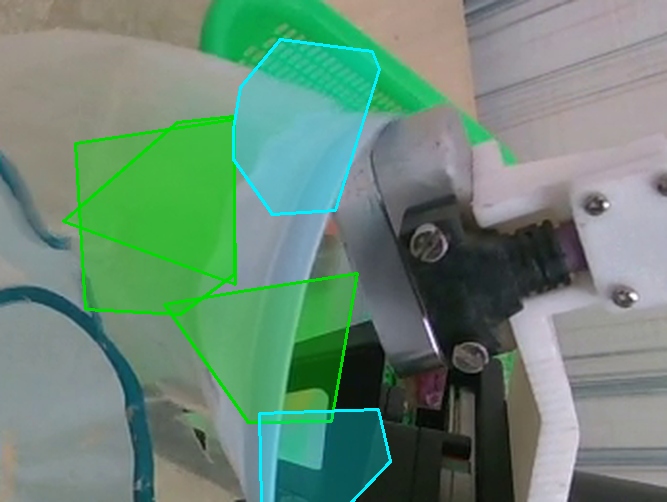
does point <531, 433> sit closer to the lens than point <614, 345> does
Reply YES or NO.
YES.
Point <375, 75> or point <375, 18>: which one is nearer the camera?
point <375, 75>
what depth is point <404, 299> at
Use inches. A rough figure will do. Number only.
5
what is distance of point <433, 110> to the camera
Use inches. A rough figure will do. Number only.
5
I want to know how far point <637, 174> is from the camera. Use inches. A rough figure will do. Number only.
4
